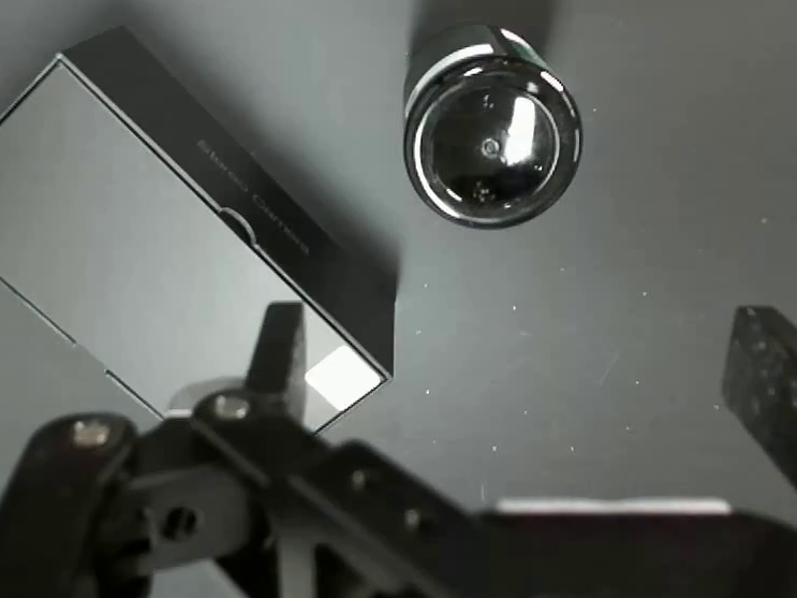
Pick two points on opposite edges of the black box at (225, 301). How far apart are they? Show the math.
Physical size ≈ 19.6 cm
Edge pixels: (9, 107), (346, 410)
Size in the image = sqrt((346 - 9)^2 + (410 - 107)^2) = 453 px
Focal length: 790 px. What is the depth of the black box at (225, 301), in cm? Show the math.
Depth = focal length * physical size / size in the image = 790 * 19.6 / 453 = 34.2 cm
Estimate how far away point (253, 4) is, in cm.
37.3
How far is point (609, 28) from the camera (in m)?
0.37
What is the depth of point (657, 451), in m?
0.47
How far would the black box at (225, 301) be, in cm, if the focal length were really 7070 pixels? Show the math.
Depth = focal length * physical size / size in the image = 7070 * 19.6 / 453 = 305.9 cm
